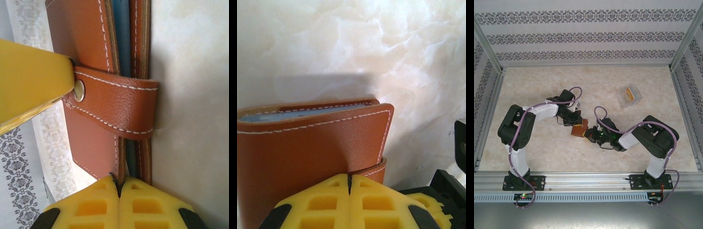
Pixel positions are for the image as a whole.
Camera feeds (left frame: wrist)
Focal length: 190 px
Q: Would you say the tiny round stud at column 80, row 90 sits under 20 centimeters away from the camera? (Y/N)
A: Y
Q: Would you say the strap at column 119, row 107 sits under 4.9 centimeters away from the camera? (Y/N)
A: N
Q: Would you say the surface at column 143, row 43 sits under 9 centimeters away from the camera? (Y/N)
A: Y
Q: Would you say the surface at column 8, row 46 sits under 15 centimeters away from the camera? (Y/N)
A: Y
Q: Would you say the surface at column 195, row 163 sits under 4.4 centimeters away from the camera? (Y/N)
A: N
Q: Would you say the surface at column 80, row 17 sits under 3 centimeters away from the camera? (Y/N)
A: N
